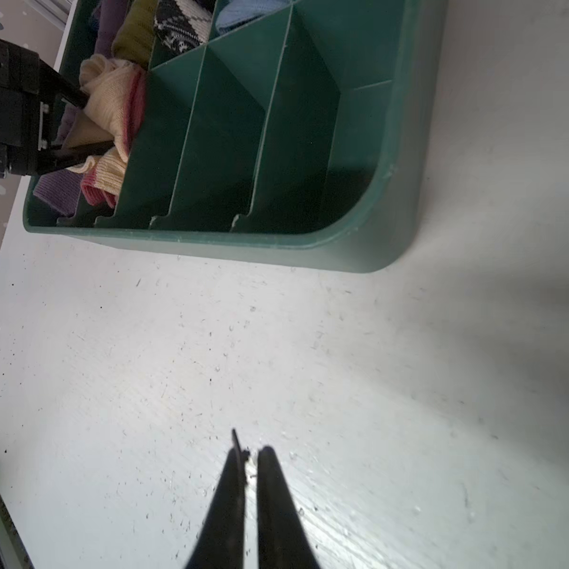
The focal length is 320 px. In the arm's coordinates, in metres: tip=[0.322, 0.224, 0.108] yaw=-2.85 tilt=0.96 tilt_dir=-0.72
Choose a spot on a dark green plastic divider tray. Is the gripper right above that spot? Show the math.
Dark green plastic divider tray: at (278, 155)
Spot straight below the gripper: (355, 428)
Offset right in the picture: about -0.005 m
Offset up in the picture: about 0.125 m
Picture right, in the arm's axes = (cos(yaw), sin(yaw)) = (cos(-2.85), sin(-2.85)) = (-0.958, -0.287)
Picture up, in the arm's axes = (-sin(yaw), cos(yaw)) = (0.287, -0.958)
Move = offset right * picture right + offset up * picture up = -0.005 * (-0.958, -0.287) + 0.125 * (0.287, -0.958) = (0.041, -0.118) m
Goal = tip + move = (0.322, 0.224) + (0.041, -0.118) = (0.363, 0.106) m
Distance to move = sqrt(0.041^2 + (-0.118)^2) = 0.125 m
Lined up (within 0.02 m)? 0.125 >= 0.02, so no
